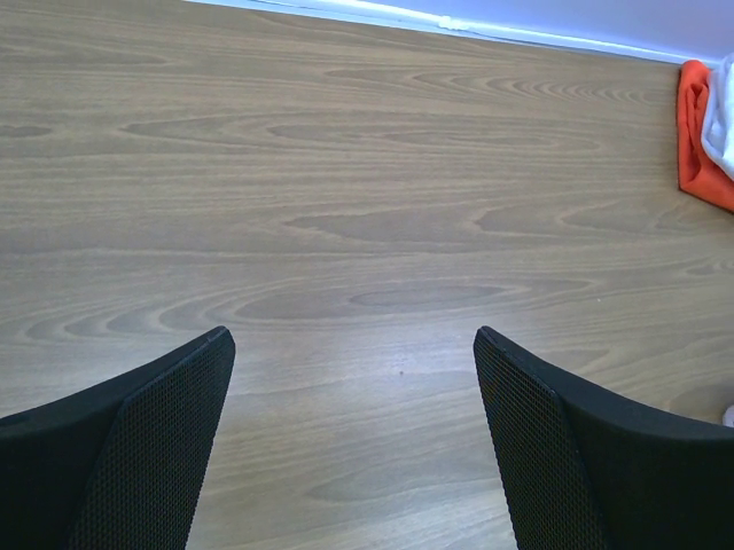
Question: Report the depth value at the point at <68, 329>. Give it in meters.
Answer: ~0.323m

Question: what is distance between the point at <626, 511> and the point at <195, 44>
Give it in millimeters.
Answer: ~481mm

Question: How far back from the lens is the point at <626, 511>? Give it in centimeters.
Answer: ~6.3cm

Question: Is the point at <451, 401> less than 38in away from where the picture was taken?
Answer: yes

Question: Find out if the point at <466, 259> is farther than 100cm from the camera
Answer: no

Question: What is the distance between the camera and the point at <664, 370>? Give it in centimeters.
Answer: ~46.7cm

